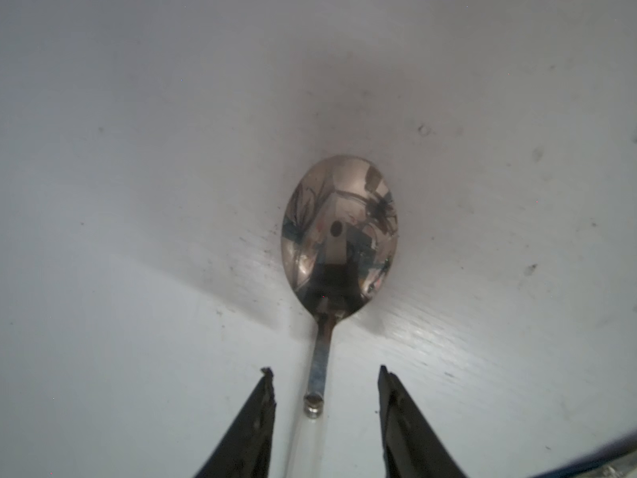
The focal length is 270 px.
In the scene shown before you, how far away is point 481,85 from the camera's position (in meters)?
0.075

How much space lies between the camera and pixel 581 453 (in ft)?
0.393

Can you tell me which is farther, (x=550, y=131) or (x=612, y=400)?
(x=612, y=400)

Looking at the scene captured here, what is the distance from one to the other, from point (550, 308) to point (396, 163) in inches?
3.04

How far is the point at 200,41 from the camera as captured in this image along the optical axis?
0.260ft

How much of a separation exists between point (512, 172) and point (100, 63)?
0.436 ft

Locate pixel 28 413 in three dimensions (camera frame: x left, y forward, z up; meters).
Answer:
(0.151, 0.145, -0.085)

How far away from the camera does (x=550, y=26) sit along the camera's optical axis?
6.9 centimetres

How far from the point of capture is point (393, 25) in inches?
2.88

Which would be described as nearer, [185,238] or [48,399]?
[185,238]

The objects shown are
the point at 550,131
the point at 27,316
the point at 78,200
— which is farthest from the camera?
the point at 27,316

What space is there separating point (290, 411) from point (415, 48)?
144 mm

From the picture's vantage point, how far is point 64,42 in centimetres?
8.3

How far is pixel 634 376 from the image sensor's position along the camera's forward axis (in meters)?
0.103

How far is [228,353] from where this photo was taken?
0.393ft

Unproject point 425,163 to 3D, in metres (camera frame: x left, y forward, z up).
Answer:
(-0.035, 0.084, 0.023)

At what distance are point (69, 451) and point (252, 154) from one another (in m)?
0.190
